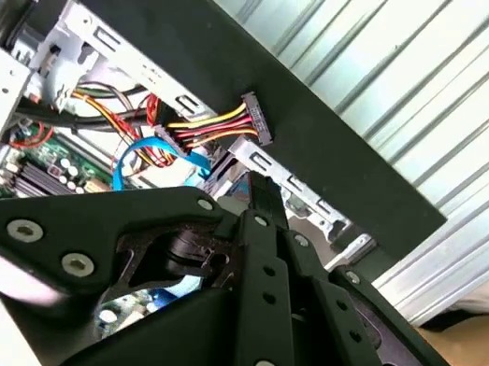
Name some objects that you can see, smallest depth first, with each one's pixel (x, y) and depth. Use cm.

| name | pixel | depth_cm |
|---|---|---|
| multicolored power cable | [237, 121] | 17.0 |
| blue flat cable | [194, 158] | 25.1 |
| green circuit board | [52, 150] | 34.5 |

